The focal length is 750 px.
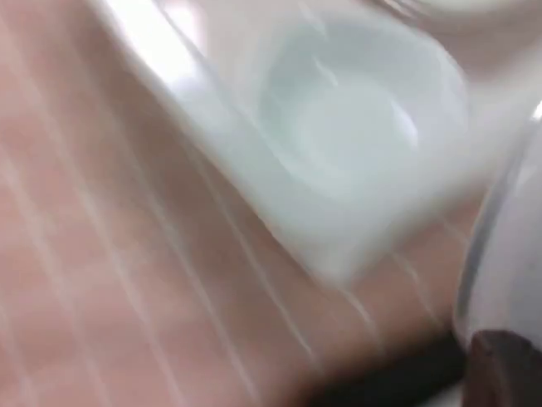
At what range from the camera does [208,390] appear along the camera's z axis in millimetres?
440

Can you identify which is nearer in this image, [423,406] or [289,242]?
[289,242]

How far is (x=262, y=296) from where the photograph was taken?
46.7cm

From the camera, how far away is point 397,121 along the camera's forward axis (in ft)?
1.56

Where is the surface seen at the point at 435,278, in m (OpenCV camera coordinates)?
(0.101, 0.046, 0.465)

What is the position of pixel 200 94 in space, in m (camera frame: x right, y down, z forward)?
(-0.036, -0.055, 0.378)

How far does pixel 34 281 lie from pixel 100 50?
0.19 metres

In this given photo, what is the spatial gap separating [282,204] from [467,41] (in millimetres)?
268

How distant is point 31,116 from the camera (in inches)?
21.60

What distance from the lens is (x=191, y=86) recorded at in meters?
0.38

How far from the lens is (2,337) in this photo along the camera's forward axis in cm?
46.4

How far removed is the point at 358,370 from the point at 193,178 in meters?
0.17

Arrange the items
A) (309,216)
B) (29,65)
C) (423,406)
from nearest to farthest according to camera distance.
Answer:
1. (309,216)
2. (423,406)
3. (29,65)

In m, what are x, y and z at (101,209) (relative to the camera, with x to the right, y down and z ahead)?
(-0.114, 0.004, 0.506)

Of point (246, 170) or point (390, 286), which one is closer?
point (246, 170)

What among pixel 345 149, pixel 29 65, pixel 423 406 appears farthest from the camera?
pixel 29 65

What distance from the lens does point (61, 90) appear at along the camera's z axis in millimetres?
559

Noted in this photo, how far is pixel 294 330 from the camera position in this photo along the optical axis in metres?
0.45

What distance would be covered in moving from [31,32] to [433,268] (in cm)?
36.0

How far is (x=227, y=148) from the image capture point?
356mm

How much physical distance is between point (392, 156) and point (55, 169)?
23.3cm

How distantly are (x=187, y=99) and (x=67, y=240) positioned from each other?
170 mm

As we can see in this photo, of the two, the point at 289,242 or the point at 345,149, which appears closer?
the point at 289,242
